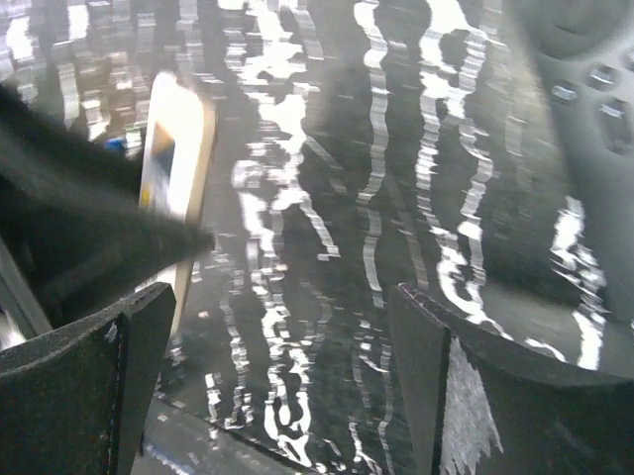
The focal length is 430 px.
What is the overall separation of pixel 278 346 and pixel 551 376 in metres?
0.243

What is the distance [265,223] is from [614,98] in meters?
0.191

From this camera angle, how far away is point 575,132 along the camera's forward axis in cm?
16.5

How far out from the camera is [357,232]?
242 mm

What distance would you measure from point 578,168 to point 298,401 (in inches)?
8.63

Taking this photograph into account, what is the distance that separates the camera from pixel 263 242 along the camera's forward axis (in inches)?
11.21

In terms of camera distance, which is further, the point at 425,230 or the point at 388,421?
the point at 388,421

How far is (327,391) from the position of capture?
277 millimetres

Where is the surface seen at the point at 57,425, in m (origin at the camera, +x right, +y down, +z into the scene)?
(-0.050, 0.036, 0.079)

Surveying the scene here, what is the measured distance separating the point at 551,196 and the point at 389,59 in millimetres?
98

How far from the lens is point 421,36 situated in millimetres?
202

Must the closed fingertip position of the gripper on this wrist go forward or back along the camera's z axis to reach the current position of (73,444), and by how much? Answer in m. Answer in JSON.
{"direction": "back", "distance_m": 0.064}

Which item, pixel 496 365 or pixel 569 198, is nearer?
pixel 496 365

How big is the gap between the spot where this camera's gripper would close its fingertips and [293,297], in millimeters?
131

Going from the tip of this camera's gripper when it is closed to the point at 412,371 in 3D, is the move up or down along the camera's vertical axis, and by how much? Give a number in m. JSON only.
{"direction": "down", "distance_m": 0.020}

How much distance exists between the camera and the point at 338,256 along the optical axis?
25.2cm

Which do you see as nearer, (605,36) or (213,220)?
(605,36)

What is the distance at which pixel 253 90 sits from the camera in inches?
10.44

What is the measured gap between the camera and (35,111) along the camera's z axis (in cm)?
18.4

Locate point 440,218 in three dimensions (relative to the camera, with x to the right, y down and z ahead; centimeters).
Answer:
(6.0, -0.9, 21.3)

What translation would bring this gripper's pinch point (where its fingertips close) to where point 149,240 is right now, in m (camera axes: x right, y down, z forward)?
(-0.058, -0.018, 0.032)

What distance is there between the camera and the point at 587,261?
180 millimetres

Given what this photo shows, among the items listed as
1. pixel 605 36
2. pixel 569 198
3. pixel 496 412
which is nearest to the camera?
pixel 496 412

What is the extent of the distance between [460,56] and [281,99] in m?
0.104

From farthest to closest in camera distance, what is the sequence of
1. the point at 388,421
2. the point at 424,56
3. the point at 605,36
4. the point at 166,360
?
the point at 166,360, the point at 388,421, the point at 424,56, the point at 605,36

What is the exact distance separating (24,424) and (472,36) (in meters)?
0.205

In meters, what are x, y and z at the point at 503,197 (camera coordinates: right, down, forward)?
(0.083, -0.018, 0.194)
